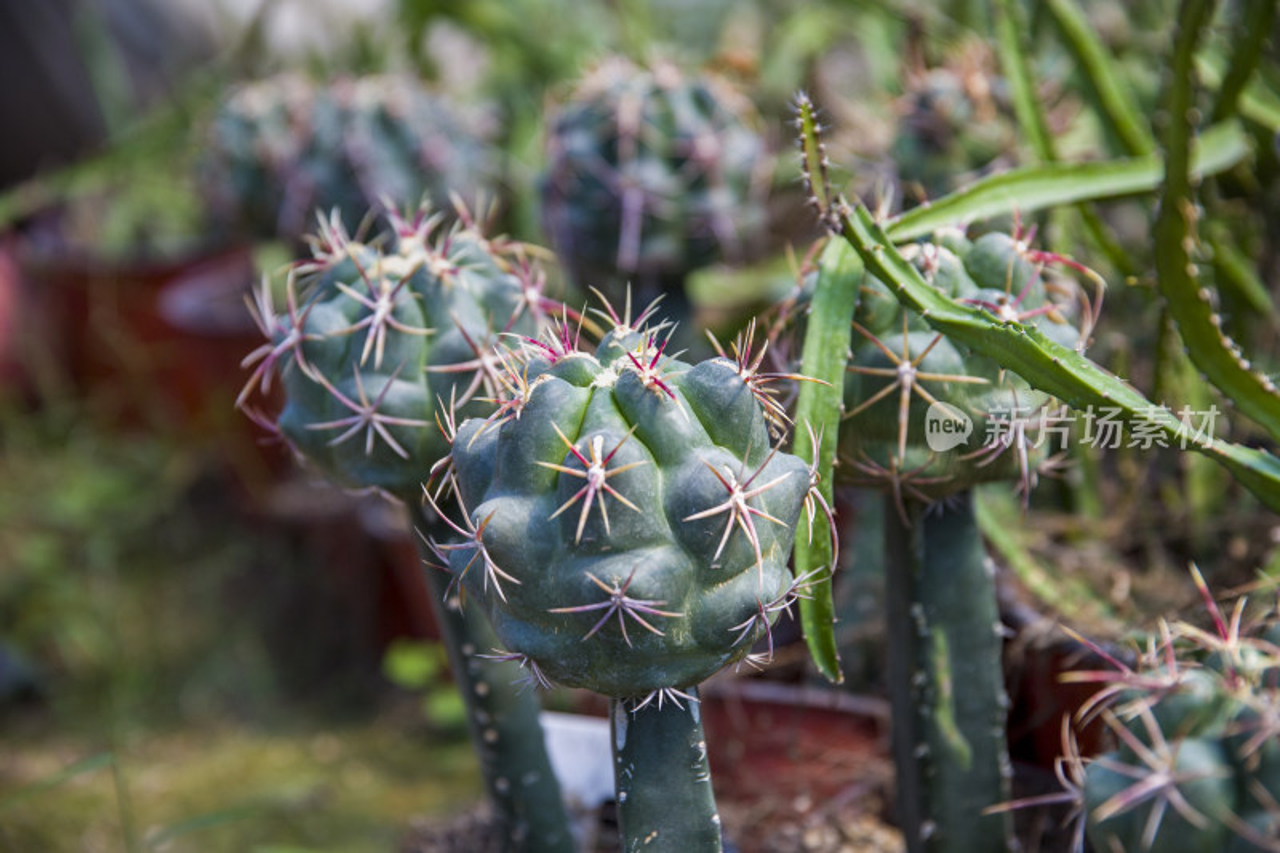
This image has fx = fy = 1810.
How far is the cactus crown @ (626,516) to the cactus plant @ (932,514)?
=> Around 4.4 inches
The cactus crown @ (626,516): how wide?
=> Around 2.7 inches
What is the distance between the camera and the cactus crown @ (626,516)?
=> Around 13.3 inches
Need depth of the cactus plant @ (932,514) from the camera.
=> Around 16.7 inches
